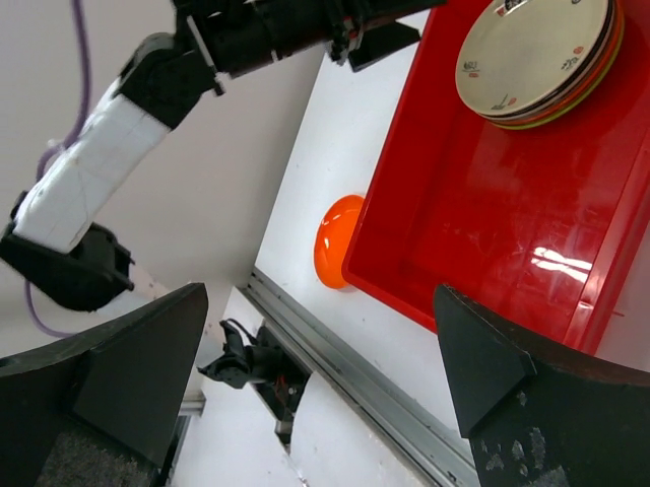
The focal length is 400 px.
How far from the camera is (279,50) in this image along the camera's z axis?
0.373 m

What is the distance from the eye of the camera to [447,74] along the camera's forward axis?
1.639ft

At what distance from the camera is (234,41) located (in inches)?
14.07

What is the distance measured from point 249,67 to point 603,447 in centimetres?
39.5

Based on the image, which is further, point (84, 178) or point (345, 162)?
point (345, 162)

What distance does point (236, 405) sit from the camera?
81.7 cm

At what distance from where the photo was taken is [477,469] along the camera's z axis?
0.104 metres

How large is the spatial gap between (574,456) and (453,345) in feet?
0.194

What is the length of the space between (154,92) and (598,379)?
0.385 meters

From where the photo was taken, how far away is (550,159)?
39.5cm

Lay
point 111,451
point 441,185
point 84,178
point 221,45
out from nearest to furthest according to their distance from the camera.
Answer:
point 111,451 → point 221,45 → point 84,178 → point 441,185

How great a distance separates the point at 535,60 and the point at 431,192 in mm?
186

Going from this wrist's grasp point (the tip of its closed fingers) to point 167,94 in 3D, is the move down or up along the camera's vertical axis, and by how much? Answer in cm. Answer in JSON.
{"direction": "up", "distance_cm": 15.0}

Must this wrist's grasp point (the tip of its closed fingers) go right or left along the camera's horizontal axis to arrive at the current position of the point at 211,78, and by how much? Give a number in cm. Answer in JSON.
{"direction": "left", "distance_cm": 10.5}

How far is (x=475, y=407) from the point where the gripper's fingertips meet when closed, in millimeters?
67

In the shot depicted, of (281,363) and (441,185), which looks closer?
(441,185)

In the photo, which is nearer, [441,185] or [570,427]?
[570,427]

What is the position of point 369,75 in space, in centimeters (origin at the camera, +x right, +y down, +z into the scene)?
(6.2, -29.2, 70.1)

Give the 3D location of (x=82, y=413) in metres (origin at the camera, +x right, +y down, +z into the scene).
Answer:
(-0.049, 0.034, 0.077)

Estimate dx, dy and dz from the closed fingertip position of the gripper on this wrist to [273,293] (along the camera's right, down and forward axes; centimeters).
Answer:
(-11.6, 8.9, 66.2)

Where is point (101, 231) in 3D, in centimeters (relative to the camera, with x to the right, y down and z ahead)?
(-28.3, -1.1, 48.1)

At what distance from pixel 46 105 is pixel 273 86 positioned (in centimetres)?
43.3

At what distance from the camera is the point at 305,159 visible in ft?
2.697

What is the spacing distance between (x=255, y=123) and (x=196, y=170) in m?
0.168

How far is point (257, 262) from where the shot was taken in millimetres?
898

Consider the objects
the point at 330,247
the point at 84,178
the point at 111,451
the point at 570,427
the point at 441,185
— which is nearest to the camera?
the point at 570,427

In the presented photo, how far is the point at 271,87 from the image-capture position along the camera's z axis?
88.7 centimetres
